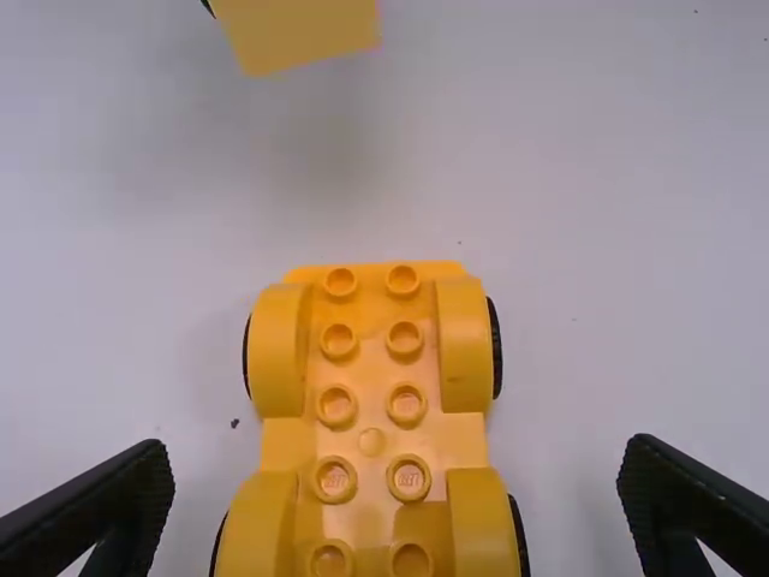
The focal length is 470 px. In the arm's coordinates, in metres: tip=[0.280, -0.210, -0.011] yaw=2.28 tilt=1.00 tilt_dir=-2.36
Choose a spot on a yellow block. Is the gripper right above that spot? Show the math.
Yellow block: pixel (276, 35)
Where the gripper would land: (399, 468)
Gap right in the picture: about -0.020 m
Gap up in the picture: about 0.082 m
Picture right, in the arm's axes = (cos(yaw), sin(yaw)) = (cos(2.28), sin(2.28)) = (-0.651, 0.759)
Picture up, in the arm's axes = (-sin(yaw), cos(yaw)) = (-0.759, -0.651)
Move = gap right * picture right + gap up * picture up = -0.020 * (-0.651, 0.759) + 0.082 * (-0.759, -0.651) = (-0.049, -0.069) m
Target = tip + move = (0.280, -0.210) + (-0.049, -0.069) = (0.231, -0.279) m
Length of the move = sqrt((-0.049)^2 + (-0.069)^2) = 0.085 m
Lined up (within 0.02 m)? 0.085 >= 0.02, so no
